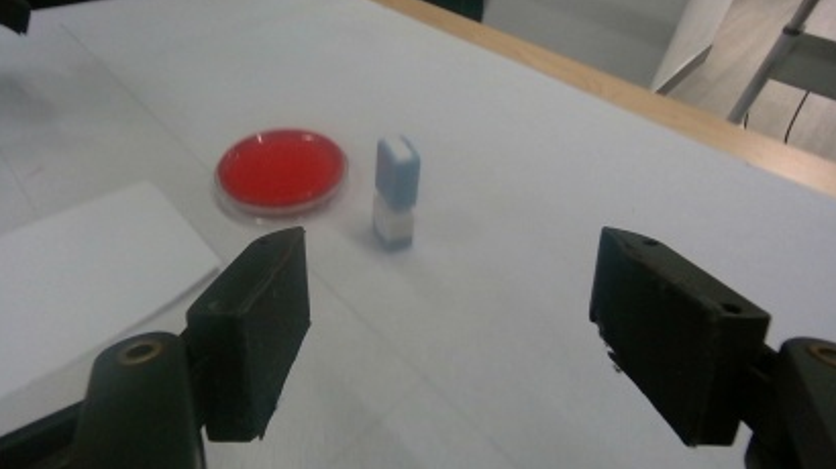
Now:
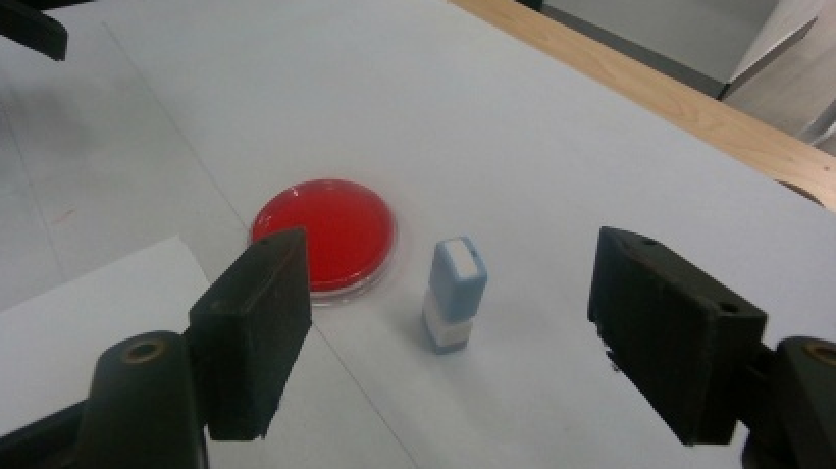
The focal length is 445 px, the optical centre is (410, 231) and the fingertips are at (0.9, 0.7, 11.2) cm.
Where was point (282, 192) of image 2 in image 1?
[243, 139]
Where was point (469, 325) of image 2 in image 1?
[412, 218]
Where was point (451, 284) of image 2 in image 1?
[391, 168]
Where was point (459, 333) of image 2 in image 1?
[404, 227]
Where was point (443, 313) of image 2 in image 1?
[388, 202]
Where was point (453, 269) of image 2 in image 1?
[392, 155]
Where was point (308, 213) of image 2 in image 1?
[268, 155]
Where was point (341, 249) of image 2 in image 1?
[297, 180]
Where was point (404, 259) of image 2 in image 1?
[355, 189]
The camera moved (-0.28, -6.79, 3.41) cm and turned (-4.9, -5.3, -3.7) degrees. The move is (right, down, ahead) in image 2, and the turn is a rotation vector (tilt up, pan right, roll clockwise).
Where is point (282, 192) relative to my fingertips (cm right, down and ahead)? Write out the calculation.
In image 1: (243, 139)
Lens distortion: small
Corrected for the turn = (243, 139) rotated by (4.9, 5.3, 3.7) degrees = (293, 93)
Disparity in y = 93 - 192 = -99 px
Pixels from centre = 93 - 231 = -138 px
Depth = (focal length * move down - pixels from centre * move ahead) / disparity = (445 * (-6.79) - (-138) * 3.41) / (-99) = (-3021.55 - (-470.58)) / (-99) = -2550.97 / (-99) = 25.8 cm
Right of the camera = (x - centre x) * depth / focal length = (282 - 410) * 25.8 / 445 = -7.4 cm
Down from the camera = (y - centre y) * depth / focal length = (192 - 231) * 25.8 / 445 = -2.3 cm
From the fingertips = (right, down, depth) - fingertips = (-7.4, -2.3, 25.8) - (0.9, 0.7, 11.2) = (-8.3, -3.0, 14.6) cm
Would the fingertips close on that exact spot? no
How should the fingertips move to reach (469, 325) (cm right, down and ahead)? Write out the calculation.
In image 1: (412, 218)
Lens distortion: small
Corrected for the turn = (412, 218) rotated by (4.9, 5.3, 3.7) degrees = (456, 181)
Disparity in y = 181 - 325 = -144 px
Pixels from centre = 181 - 231 = -50 px
Depth = (focal length * move down - pixels from centre * move ahead) / disparity = (445 * (-6.79) - (-50) * 3.41) / (-144) = (-3021.55 - (-170.5)) / (-144) = -2851.05 / (-144) = 19.8 cm
Right of the camera = (x - centre x) * depth / focal length = (469 - 410) * 19.8 / 445 = 2.6 cm
Down from the camera = (y - centre y) * depth / focal length = (325 - 231) * 19.8 / 445 = 4.2 cm
From the fingertips = (right, down, depth) - fingertips = (2.6, 4.2, 19.8) - (0.9, 0.7, 11.2) = (1.7, 3.5, 8.6) cm
Would the fingertips close on that exact spot? no
